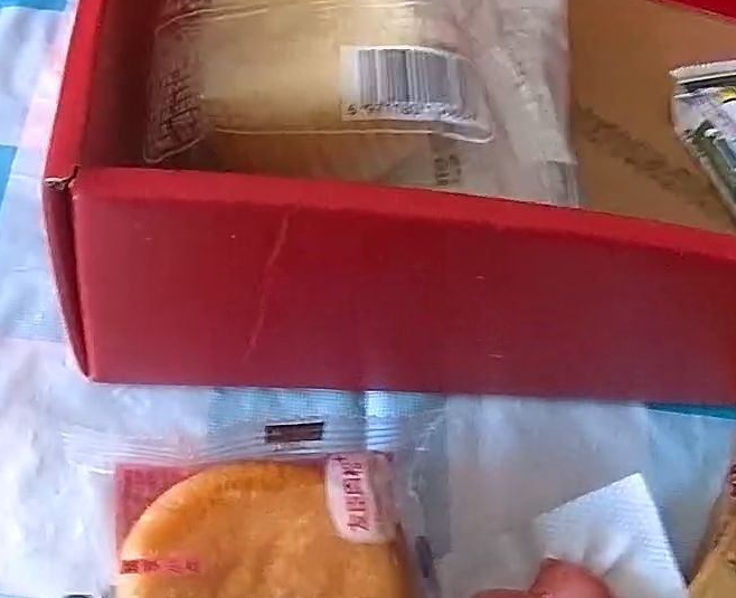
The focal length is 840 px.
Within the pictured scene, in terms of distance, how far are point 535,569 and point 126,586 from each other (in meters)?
0.09

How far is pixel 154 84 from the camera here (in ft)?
0.57

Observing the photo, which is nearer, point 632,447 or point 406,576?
point 406,576

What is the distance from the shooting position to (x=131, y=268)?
0.444 feet

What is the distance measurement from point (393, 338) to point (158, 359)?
0.156 ft

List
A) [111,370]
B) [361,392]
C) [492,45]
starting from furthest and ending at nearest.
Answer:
1. [492,45]
2. [361,392]
3. [111,370]

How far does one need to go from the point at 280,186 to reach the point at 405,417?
0.08 m

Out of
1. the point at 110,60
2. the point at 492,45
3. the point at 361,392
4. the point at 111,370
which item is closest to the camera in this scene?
the point at 110,60

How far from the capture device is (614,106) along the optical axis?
26.0cm

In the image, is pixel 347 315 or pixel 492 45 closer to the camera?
pixel 347 315

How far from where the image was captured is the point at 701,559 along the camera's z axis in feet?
0.60

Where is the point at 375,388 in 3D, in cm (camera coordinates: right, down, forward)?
(0.2, 2.0, 18.6)

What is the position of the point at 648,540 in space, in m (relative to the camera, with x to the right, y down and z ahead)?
(0.065, 0.054, 0.179)

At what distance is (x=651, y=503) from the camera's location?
0.19 m

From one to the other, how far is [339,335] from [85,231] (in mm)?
56

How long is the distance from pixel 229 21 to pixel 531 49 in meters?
0.09

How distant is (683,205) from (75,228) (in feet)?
0.61

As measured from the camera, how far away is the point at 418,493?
0.18m

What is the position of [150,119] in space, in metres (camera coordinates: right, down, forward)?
(-0.045, -0.039, 0.170)

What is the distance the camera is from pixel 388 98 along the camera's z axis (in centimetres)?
16.6

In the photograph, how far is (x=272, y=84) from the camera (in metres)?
0.17

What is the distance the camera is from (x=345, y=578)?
0.443ft
